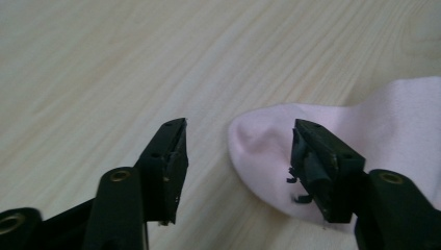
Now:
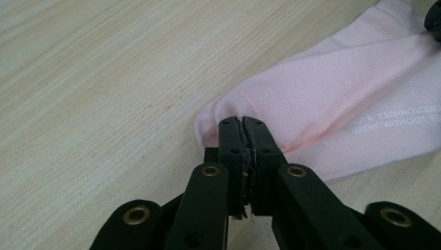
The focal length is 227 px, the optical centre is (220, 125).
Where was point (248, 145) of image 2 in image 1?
on the gripper
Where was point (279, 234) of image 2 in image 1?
on the gripper
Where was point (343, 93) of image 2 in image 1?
out of view
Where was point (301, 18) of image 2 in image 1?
out of view
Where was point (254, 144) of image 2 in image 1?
on the gripper
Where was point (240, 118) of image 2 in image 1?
moved
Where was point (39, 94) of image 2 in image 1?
out of view
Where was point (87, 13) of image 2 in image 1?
out of view
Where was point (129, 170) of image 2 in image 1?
out of view
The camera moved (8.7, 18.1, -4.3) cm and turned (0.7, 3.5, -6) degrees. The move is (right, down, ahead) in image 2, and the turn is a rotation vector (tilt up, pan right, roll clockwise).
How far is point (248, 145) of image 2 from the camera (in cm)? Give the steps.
In image 1: it moves with the camera, so can't triangulate
Depth ≈ 8.6 cm
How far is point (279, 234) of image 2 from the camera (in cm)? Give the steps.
In image 1: it moves with the camera, so can't triangulate
Depth ≈ 7.3 cm
